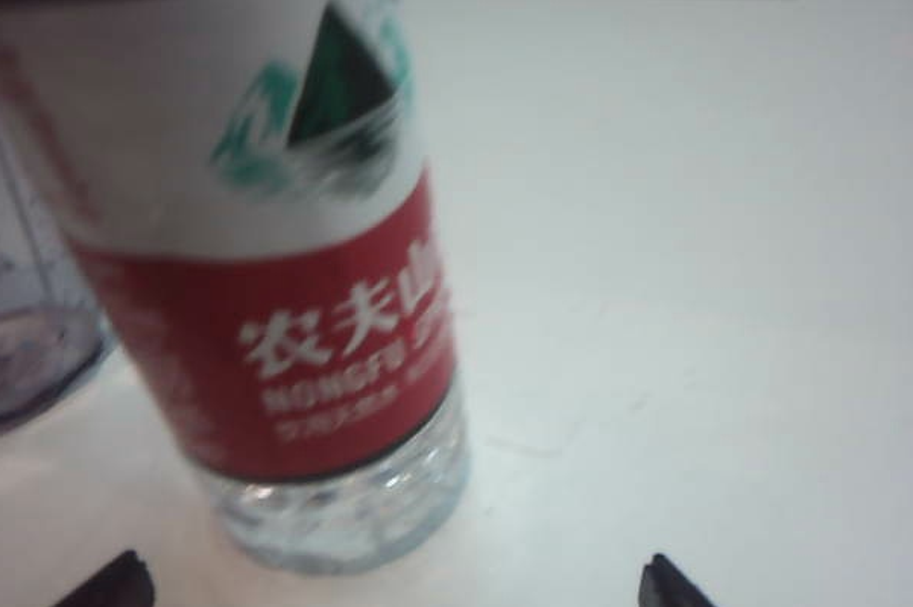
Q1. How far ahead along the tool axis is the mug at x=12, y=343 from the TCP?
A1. 9 centimetres.

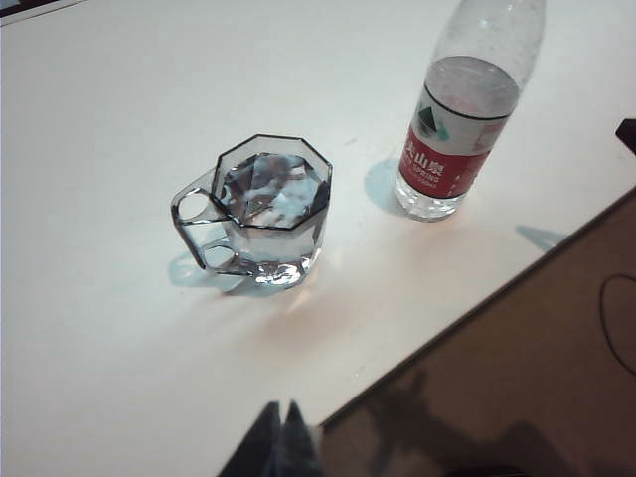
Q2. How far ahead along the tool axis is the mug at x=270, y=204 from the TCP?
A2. 22 centimetres.

